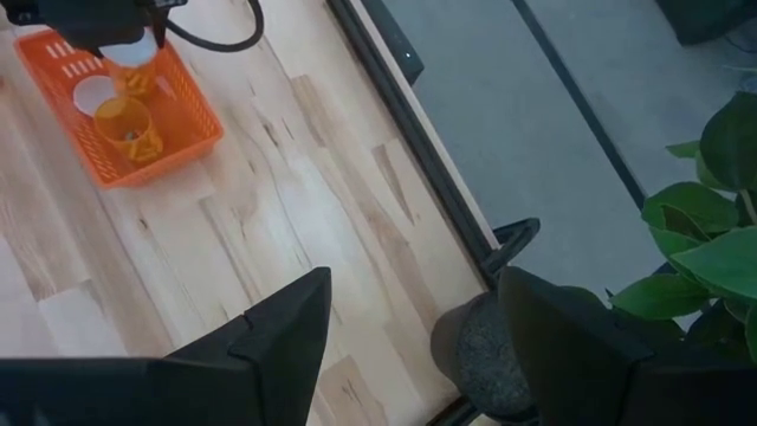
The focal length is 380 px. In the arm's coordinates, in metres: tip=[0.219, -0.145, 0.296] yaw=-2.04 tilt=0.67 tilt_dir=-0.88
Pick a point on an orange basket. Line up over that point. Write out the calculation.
Orange basket: pixel (59, 65)
Where the gripper would land: (301, 301)
Gap right in the image ≈ -0.238 m
Gap up in the image ≈ 0.213 m
Image right, in the arm's axes = (cos(yaw), sin(yaw)) = (cos(-2.04), sin(-2.04)) = (-0.452, -0.892)
Image up, in the arm's axes = (-sin(yaw), cos(yaw)) = (0.892, -0.452)
Move = gap right × image right + gap up × image up = -0.238 × (-0.452, -0.892) + 0.213 × (0.892, -0.452) = (0.298, 0.116) m
Goal = tip + move = (0.219, -0.145) + (0.298, 0.116) = (0.517, -0.029) m
Distance to move = √(0.298² + 0.116²) = 0.320 m
Lined up already (within 0.02 m)? 0.320 ≥ 0.02, so no
